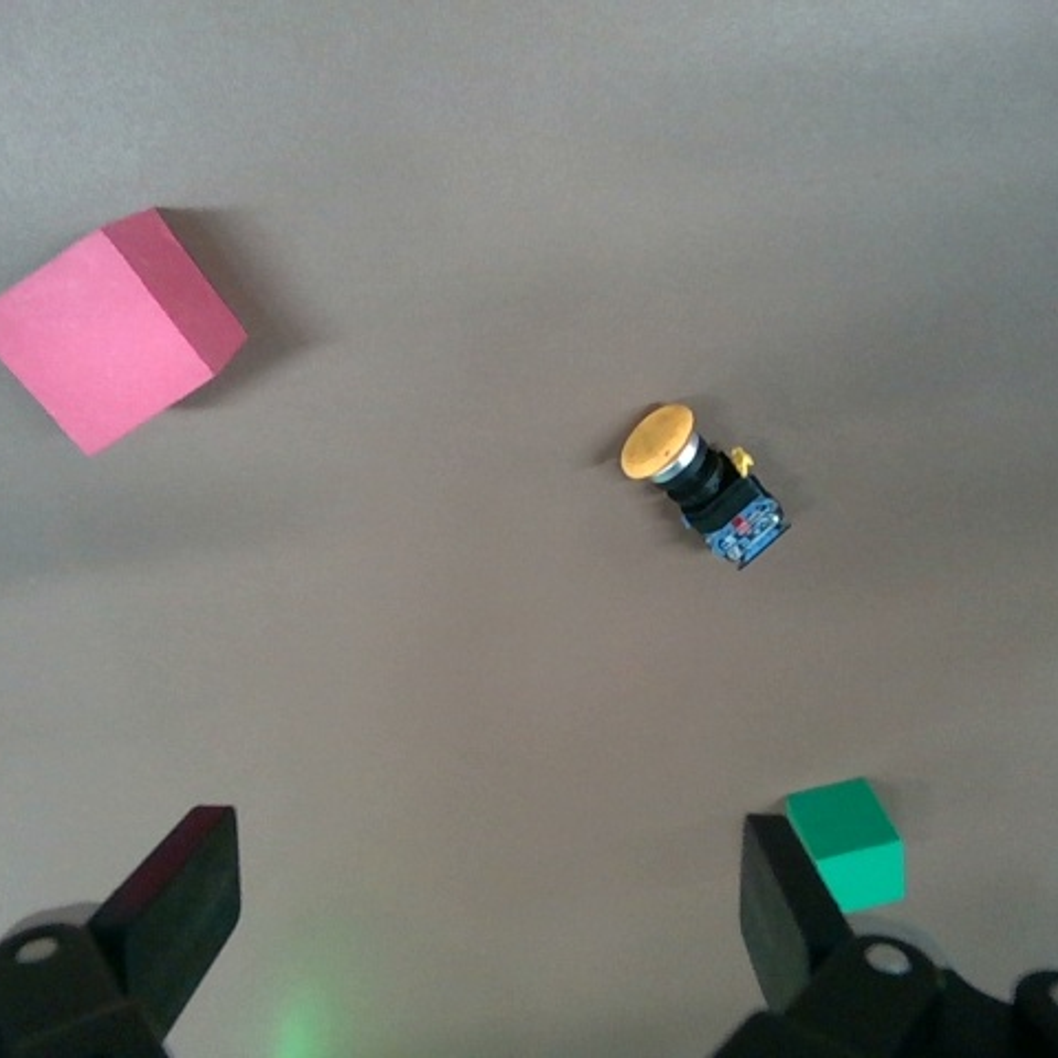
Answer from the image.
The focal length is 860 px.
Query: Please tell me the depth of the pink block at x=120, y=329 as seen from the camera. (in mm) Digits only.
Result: 291
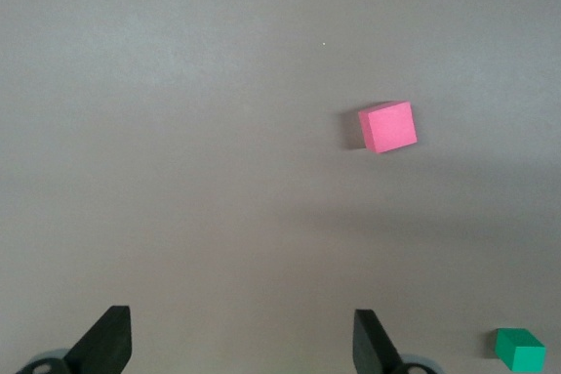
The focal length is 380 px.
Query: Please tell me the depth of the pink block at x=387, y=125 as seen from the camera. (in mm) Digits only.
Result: 528
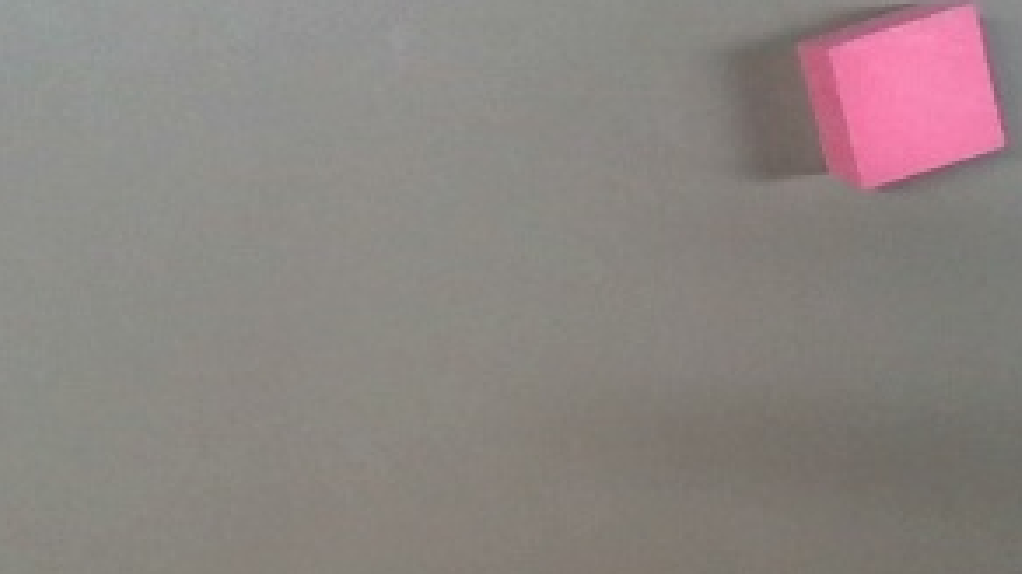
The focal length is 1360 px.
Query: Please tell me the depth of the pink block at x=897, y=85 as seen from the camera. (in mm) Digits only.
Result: 534
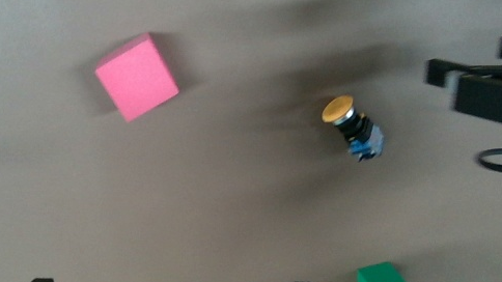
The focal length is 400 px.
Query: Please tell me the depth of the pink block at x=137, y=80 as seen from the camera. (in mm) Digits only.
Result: 382
